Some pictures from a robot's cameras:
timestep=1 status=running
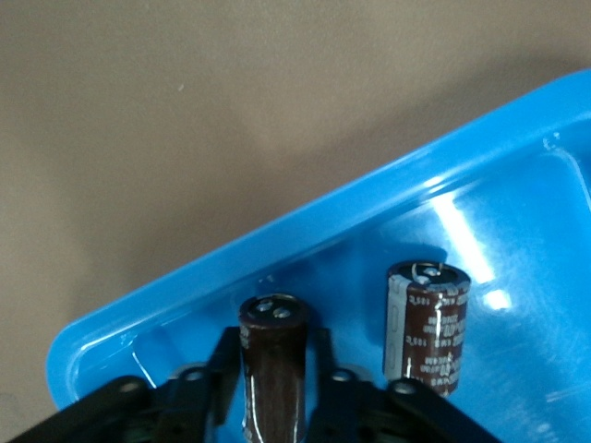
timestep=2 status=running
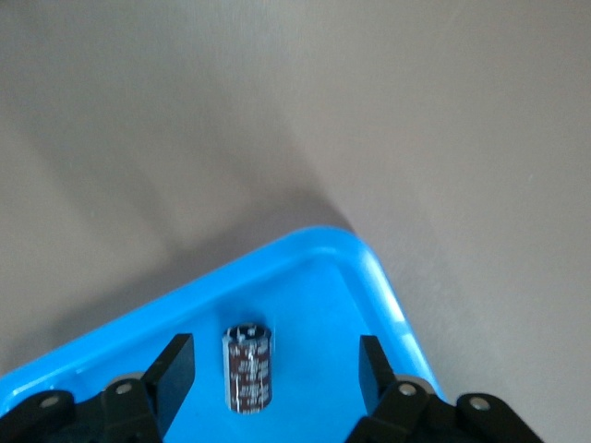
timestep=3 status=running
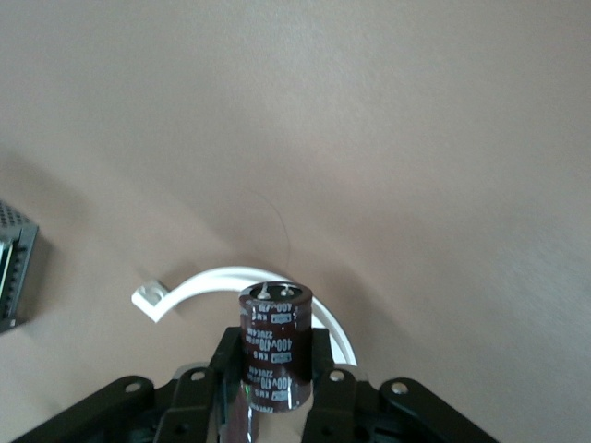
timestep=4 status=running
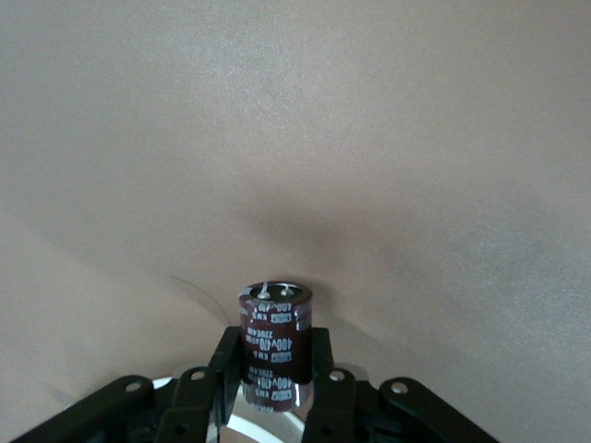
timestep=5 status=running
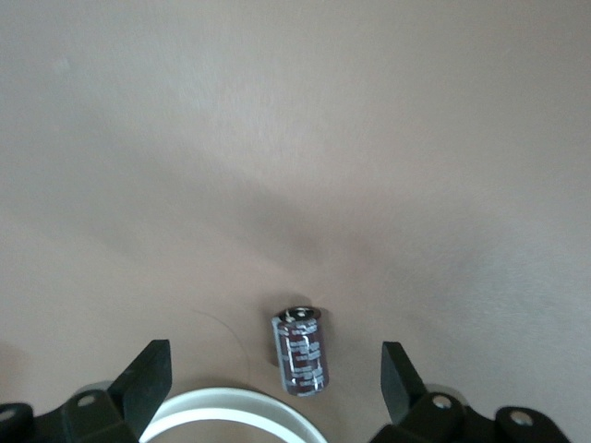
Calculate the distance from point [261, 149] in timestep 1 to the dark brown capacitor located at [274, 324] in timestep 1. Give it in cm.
Somewhere around 7.0 cm.
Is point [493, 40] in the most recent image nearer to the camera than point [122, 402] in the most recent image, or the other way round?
Point [122, 402] in the most recent image is closer to the camera.
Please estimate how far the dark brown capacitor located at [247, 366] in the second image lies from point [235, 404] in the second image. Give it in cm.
About 2.6 cm.
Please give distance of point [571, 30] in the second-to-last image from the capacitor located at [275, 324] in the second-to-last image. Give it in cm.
It's about 16.4 cm.
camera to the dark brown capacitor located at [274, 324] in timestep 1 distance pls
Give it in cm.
Estimated at 13.5 cm.
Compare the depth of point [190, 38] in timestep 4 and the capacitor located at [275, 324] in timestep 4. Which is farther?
Point [190, 38] in timestep 4.
